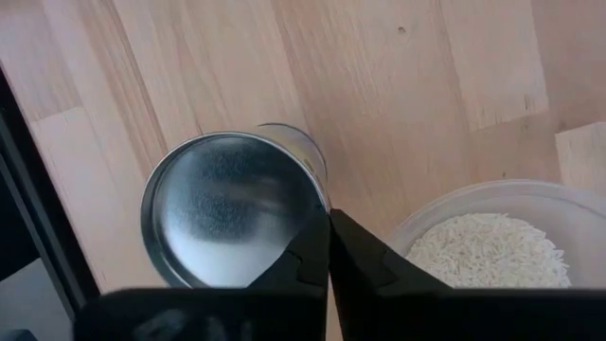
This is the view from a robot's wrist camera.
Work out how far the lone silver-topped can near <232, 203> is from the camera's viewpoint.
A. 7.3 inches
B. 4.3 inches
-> B. 4.3 inches
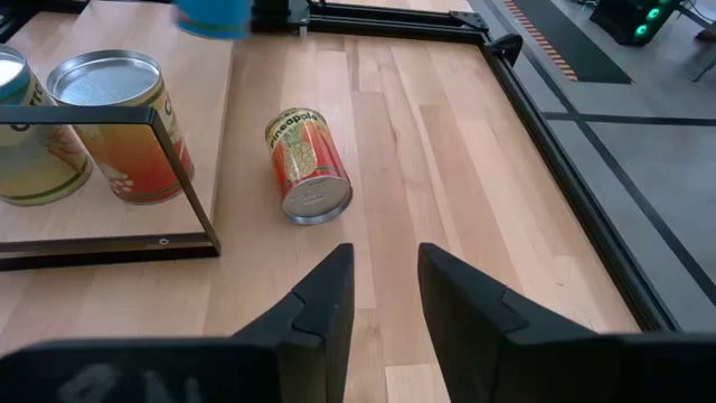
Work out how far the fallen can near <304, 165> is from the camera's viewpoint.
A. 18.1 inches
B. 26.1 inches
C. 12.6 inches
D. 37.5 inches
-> C. 12.6 inches
